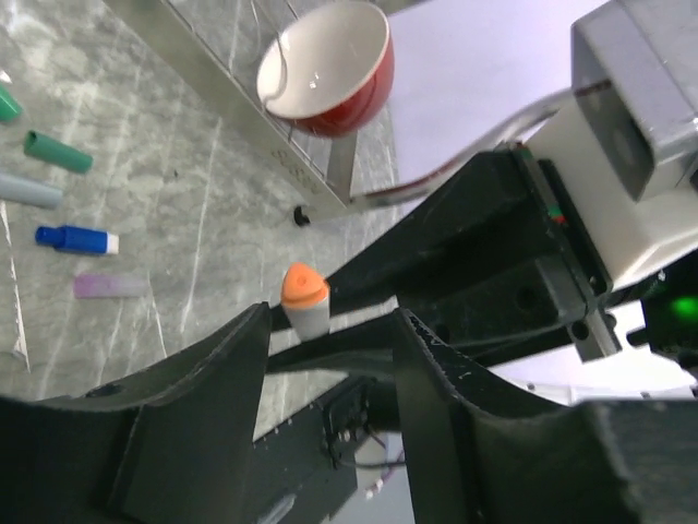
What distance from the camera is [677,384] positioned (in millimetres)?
563

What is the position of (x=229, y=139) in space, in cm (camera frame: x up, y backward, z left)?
(10.6, -36.0, 10.0)

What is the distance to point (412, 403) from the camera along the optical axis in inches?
3.90

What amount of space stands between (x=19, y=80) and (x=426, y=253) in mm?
230

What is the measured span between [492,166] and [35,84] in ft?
0.792

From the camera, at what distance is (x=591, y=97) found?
112 millimetres

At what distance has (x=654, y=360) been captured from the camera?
0.584 meters

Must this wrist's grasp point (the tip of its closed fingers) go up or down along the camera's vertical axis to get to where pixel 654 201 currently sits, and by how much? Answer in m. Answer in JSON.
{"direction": "up", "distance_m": 0.035}

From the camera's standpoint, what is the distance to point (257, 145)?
1.040 feet

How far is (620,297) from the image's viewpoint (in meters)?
0.184

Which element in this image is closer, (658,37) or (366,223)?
(658,37)

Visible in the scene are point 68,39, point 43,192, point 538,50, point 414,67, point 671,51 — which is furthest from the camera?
point 414,67

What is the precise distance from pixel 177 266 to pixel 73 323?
0.080m

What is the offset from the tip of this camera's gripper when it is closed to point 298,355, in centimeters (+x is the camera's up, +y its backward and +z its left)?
(-1.8, -1.7, 1.3)

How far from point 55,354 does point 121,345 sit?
38mm

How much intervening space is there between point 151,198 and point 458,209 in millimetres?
221

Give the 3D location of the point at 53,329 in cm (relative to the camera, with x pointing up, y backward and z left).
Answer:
(-3.4, -22.4, 15.5)

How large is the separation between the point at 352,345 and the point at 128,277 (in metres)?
0.175

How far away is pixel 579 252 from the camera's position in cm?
13.5

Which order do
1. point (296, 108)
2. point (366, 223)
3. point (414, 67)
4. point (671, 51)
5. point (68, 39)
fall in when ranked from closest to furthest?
point (671, 51), point (68, 39), point (296, 108), point (366, 223), point (414, 67)

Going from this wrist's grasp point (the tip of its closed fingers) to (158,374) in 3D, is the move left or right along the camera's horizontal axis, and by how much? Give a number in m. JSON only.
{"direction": "left", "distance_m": 0.032}

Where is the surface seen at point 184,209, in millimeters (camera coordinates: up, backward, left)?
(41, -311, 119)

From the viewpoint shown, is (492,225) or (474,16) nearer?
(492,225)

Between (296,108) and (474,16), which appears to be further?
(474,16)

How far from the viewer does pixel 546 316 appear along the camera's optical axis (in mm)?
124

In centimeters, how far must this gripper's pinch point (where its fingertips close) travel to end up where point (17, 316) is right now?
16.9

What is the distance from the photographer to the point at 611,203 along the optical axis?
4.90 inches
